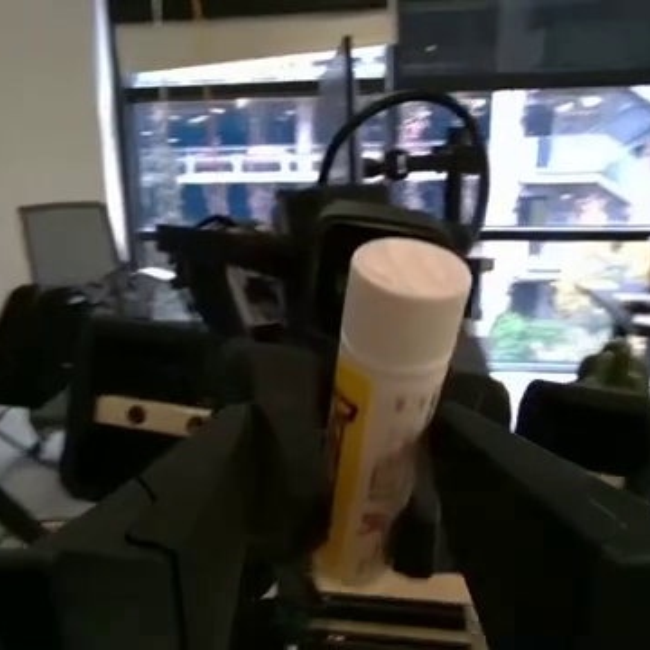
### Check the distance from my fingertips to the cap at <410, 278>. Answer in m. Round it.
Around 0.03 m, I'd say.

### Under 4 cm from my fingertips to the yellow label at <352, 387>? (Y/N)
Y

